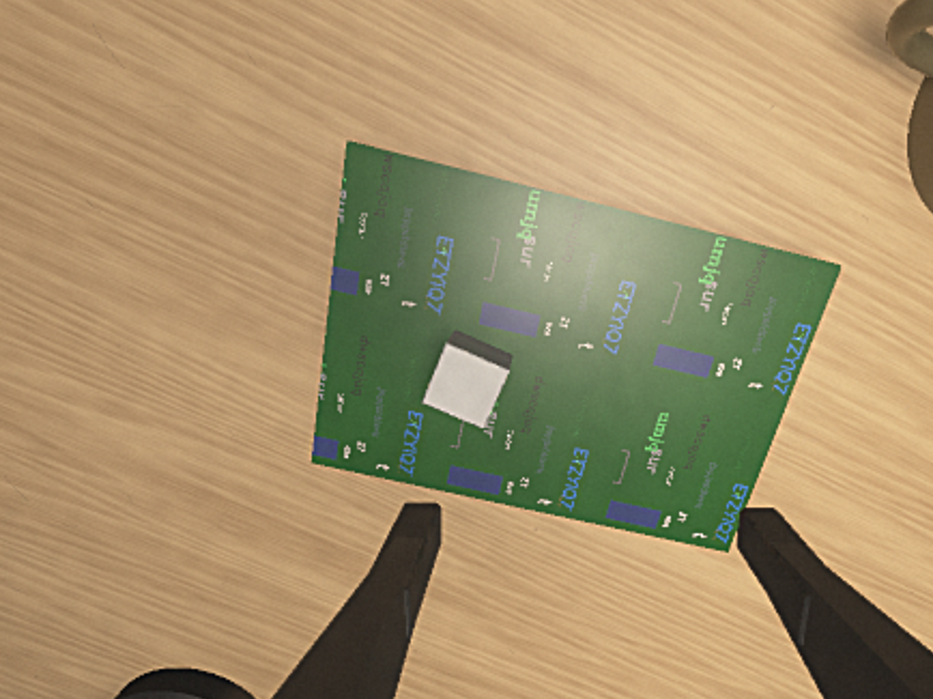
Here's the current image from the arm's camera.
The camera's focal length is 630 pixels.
Prompt: From the jaws, how far left or right is the book located at (590, 334)?
Response: right: 0.7 cm

Prompt: Is the block located at (467, 379) to the gripper's left or to its right?
Response: left

Prompt: Quick one: lateral offset from the jaws to point (241, 201)?
Response: left: 12.9 cm

Prompt: Must the jaws be moved left so they line up with point (637, 327)? Yes or no?
Response: no

Prompt: Guess how far the block located at (467, 379) is from the lens.
Response: 22.3 cm

Prompt: What distance along the pointing axis separates the jaws from the book located at (590, 334)?
Response: 10.3 cm

Prompt: What's the z-distance of point (241, 201) from the camera?
Response: 24.9 cm

